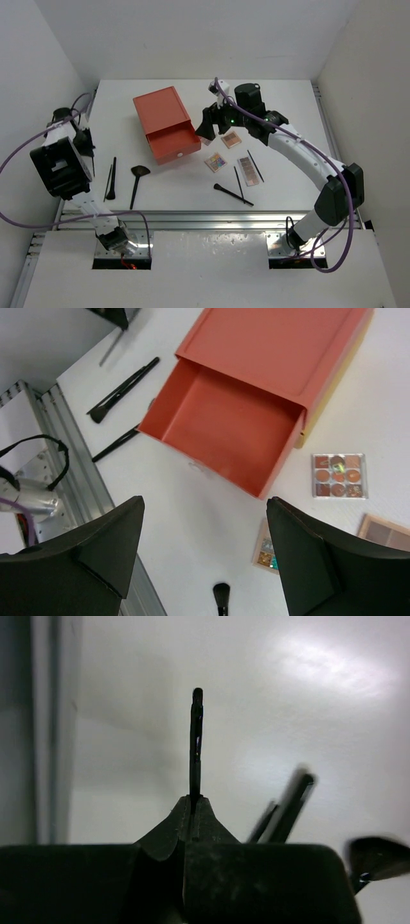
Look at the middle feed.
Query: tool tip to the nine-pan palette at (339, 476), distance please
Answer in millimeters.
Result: 290
